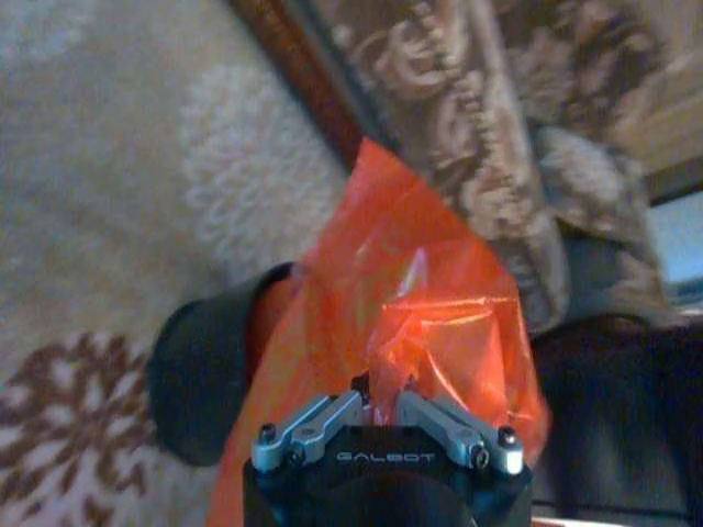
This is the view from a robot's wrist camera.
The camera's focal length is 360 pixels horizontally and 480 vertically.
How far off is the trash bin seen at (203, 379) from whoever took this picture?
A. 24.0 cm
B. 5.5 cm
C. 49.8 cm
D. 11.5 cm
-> C.
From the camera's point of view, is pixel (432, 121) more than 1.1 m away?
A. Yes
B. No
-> B.
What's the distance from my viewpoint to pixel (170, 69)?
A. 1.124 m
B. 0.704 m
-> B.
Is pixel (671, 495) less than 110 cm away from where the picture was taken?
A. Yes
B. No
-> A.
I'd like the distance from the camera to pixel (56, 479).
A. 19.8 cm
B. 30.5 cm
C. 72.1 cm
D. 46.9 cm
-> D.
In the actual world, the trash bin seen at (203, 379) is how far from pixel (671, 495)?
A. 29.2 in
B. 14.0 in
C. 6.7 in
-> A.
